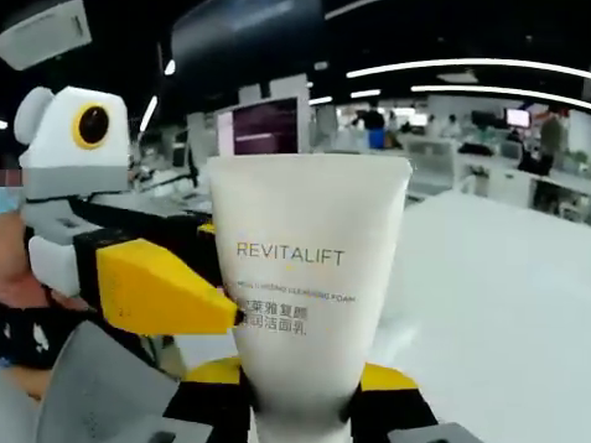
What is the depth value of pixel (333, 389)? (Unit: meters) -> Roughly 0.070 m from the viewpoint.
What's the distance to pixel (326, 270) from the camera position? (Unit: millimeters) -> 61 mm or so.
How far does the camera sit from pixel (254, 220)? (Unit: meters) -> It's roughly 0.063 m from the lens.
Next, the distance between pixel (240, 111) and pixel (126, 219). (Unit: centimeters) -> I get 72.9 cm.
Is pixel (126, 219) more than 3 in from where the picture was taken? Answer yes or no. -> Yes
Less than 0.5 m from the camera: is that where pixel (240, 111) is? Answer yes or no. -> No
